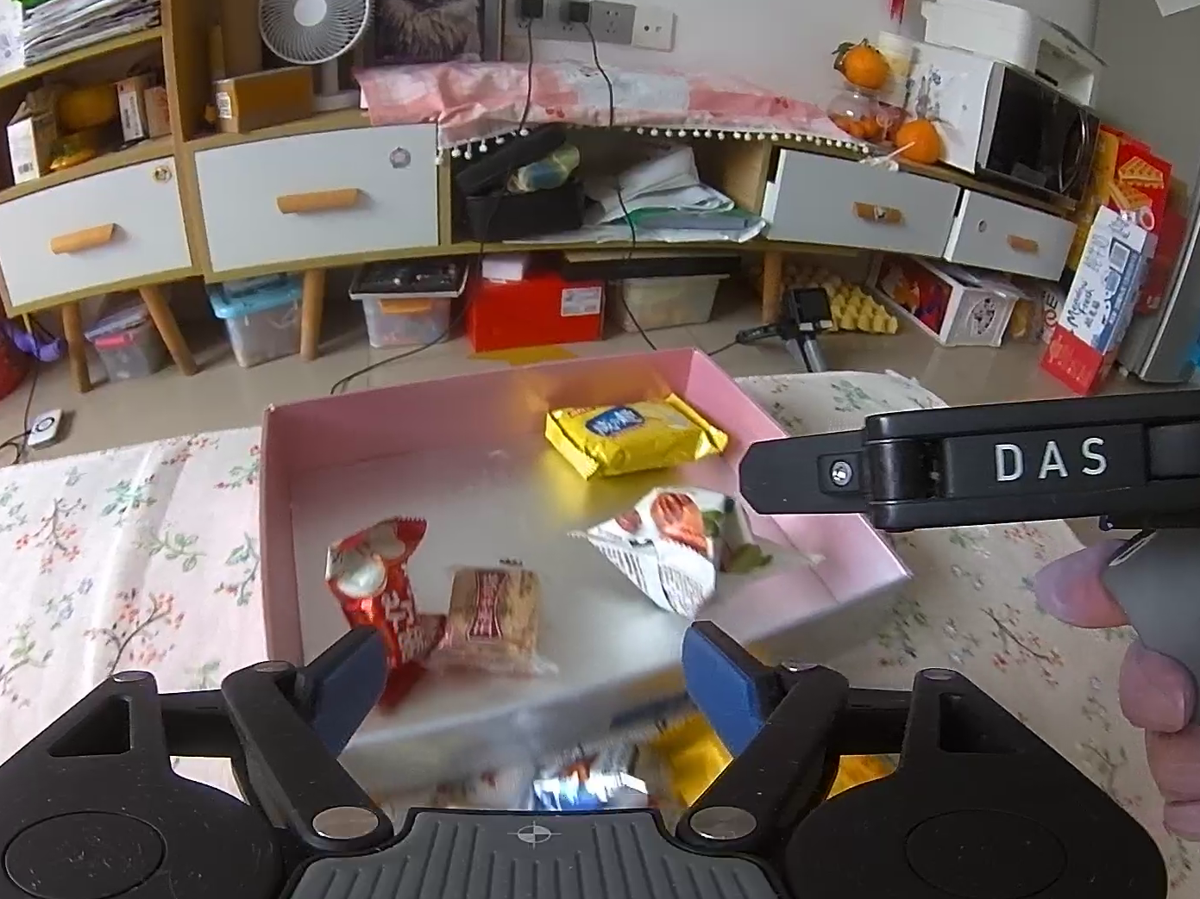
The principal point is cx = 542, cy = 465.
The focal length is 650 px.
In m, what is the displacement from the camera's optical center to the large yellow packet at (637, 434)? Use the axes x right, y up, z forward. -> [0.052, 0.024, 0.329]
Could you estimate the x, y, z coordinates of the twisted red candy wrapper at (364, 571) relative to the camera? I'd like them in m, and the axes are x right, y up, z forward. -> [-0.064, -0.033, 0.230]
